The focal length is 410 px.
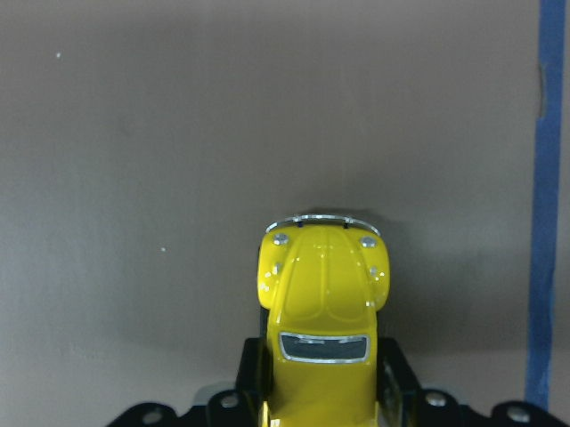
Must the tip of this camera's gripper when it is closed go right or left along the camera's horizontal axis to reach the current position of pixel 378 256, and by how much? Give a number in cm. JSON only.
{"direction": "right", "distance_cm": 1.9}

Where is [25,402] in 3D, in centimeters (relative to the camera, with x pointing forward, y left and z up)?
(17.6, 11.4, -8.2)

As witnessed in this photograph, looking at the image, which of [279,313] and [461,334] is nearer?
[279,313]

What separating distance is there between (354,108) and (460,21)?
5.3 centimetres

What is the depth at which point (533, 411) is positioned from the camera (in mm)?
103

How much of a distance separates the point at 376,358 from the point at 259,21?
0.132 m

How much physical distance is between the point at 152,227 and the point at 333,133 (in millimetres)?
83

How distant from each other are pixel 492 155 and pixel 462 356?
0.276 feet

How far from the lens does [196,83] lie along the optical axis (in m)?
0.165

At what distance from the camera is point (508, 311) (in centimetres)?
17.0

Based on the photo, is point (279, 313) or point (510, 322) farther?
point (510, 322)

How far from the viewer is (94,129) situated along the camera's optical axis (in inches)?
6.57

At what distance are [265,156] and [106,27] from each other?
0.082 meters

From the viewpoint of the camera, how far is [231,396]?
113 mm

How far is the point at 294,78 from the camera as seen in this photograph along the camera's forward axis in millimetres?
164

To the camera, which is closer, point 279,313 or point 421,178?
point 279,313

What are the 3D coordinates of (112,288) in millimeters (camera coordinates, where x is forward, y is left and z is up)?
(172, 74, -32)

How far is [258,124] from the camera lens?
0.166 m

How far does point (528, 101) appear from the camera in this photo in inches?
6.44

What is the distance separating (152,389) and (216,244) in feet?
0.225

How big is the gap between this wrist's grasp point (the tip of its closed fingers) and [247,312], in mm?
36

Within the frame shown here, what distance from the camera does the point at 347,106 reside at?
16.5 centimetres

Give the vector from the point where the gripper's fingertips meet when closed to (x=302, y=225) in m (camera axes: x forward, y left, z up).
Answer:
(0.001, 0.007, 0.053)

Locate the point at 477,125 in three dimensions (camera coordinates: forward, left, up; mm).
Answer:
(165, -75, 35)
